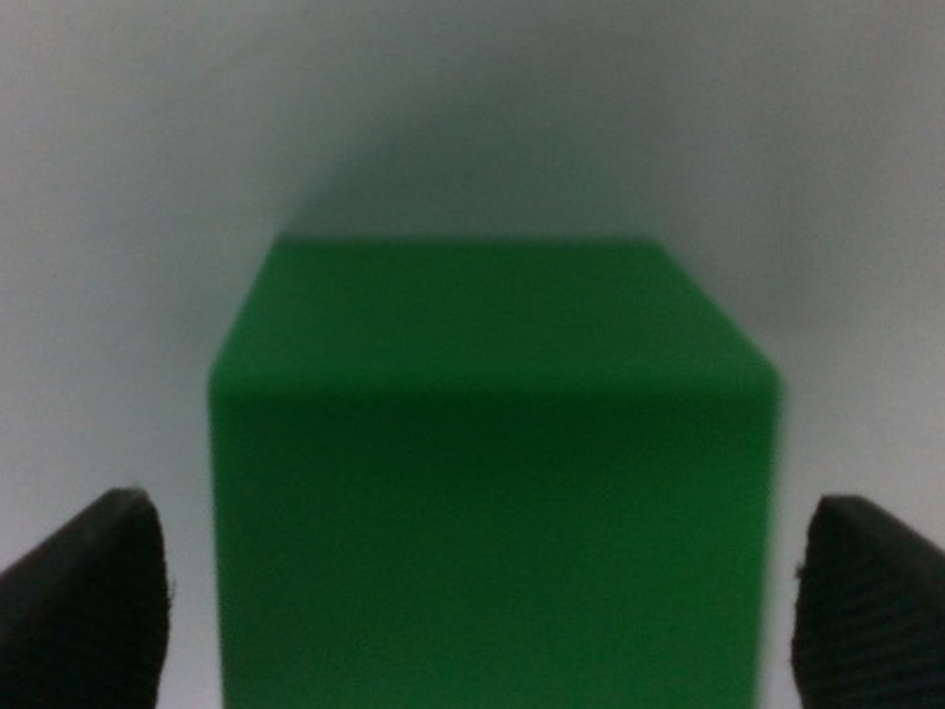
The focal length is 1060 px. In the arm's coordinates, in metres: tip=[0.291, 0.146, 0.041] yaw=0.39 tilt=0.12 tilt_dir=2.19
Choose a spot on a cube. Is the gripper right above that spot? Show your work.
Cube: pixel (493, 481)
Going straight down, the gripper lands at: (486, 569)
Offset right in the image ≈ 0.000 m
Offset up in the image ≈ 0.014 m
Image right, in the arm's axes = (cos(yaw), sin(yaw)) = (cos(0.39), sin(0.39)) = (0.925, 0.380)
Image up, in the arm's axes = (-sin(yaw), cos(yaw)) = (-0.380, 0.925)
Move = offset right * image right + offset up * image up = 0.000 * (0.925, 0.380) + 0.014 * (-0.380, 0.925) = (-0.005, 0.013) m
Target = tip + move = (0.291, 0.146) + (-0.005, 0.013) = (0.286, 0.159) m
Distance to move = sqrt((-0.005)^2 + 0.013^2) = 0.014 m
Lined up (within 0.02 m)? 0.014 < 0.02, so yes
